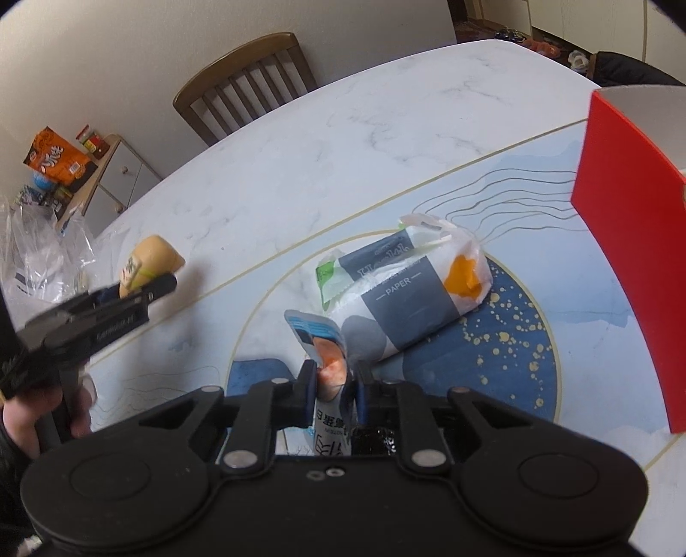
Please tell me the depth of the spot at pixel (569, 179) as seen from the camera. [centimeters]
21.8
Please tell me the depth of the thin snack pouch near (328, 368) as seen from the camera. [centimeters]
13.1
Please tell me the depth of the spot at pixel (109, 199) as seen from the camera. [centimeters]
73.8
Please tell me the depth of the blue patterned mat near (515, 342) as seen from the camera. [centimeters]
18.5
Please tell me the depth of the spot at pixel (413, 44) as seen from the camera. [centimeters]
89.4
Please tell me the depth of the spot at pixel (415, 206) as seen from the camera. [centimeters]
26.3
